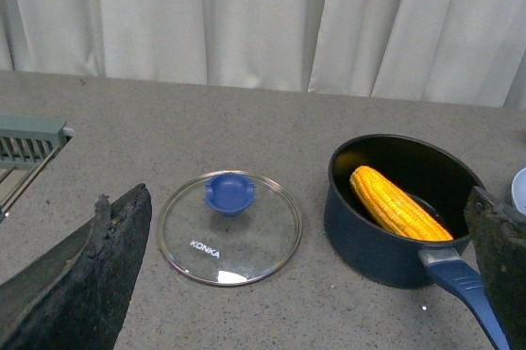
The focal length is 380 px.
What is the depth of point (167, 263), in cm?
40.0
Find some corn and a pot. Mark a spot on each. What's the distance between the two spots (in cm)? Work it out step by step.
Corn: at (389, 206), depth: about 40.4 cm
Pot: at (435, 179), depth: about 46.2 cm
Difference across the image: about 7.8 cm
Depth difference = 46.2 - 40.4 = 5.8 cm
Straight-line distance = sqrt(difference across the image^2 + depth difference^2) = sqrt(7.8^2 + 5.8^2) = 9.7 cm
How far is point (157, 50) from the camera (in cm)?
70.2
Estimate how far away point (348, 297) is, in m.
0.381
